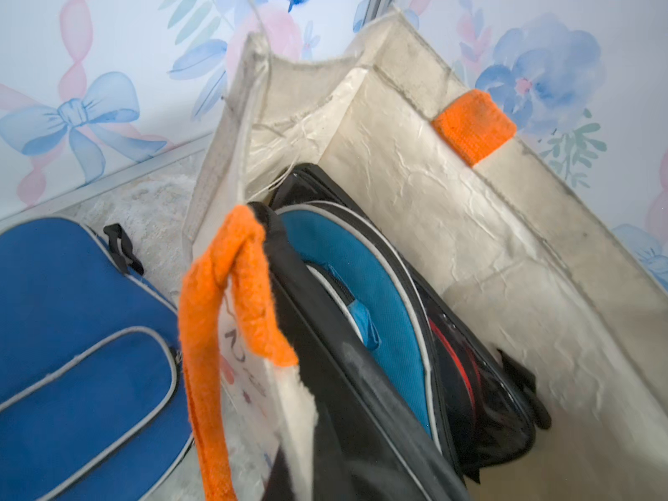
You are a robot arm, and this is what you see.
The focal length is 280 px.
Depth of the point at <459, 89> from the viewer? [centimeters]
18 cm
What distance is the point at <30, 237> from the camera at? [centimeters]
27 cm
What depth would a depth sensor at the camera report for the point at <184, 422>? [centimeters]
24 cm
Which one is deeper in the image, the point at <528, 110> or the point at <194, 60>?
the point at <528, 110>
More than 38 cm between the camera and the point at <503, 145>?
nope
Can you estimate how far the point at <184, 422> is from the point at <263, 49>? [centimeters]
28 cm
